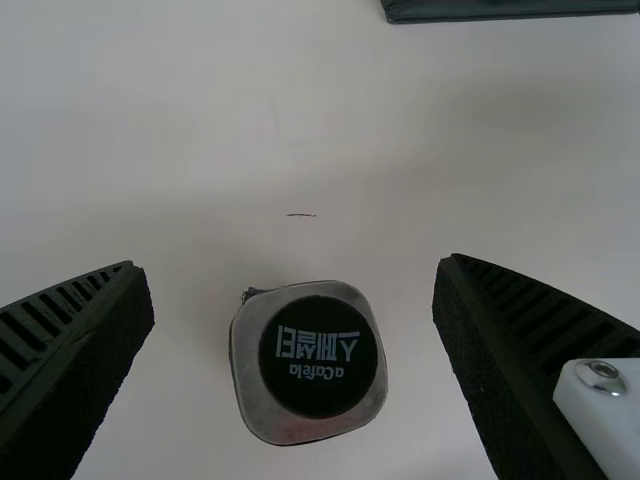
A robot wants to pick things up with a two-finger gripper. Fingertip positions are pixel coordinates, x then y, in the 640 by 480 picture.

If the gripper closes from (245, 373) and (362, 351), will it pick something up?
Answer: No

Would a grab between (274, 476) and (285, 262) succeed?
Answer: Yes

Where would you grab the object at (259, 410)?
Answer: [[207, 376], [395, 344]]

